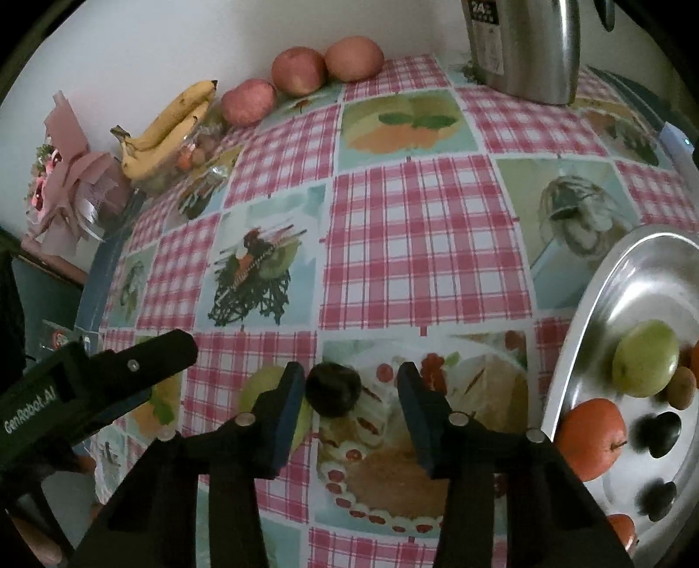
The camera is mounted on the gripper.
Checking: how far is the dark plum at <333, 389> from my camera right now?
125 mm
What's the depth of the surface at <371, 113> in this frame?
216 mm
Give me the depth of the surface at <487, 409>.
114 mm
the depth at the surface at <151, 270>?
270 mm
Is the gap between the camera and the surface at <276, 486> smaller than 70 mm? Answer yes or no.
No
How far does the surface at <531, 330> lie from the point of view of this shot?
117 mm
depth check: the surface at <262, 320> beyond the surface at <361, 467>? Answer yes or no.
Yes
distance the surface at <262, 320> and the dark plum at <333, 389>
80 mm
